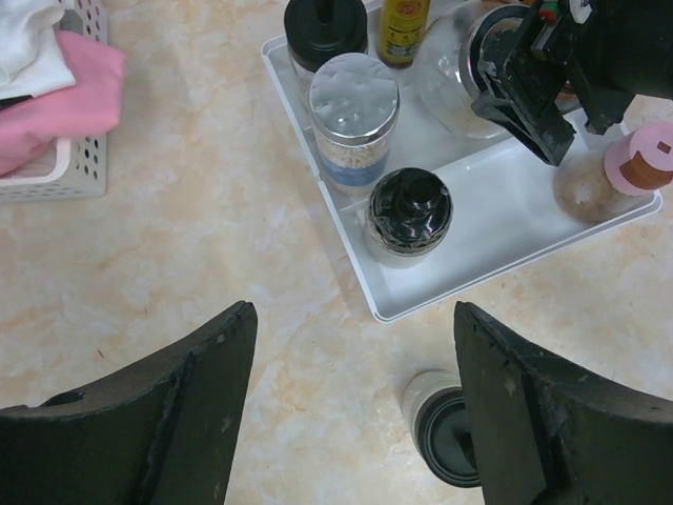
What's the distance between the black-capped jar @ [442, 421] and the tray @ [489, 242] in inches? Digits only.
=> 7.4
What's the distance between the point at [651, 354] and the point at [36, 143] in inches? Digits only.
=> 21.4
What's the distance between the point at [304, 200] and the point at [122, 206] in inches? Digits only.
=> 6.9
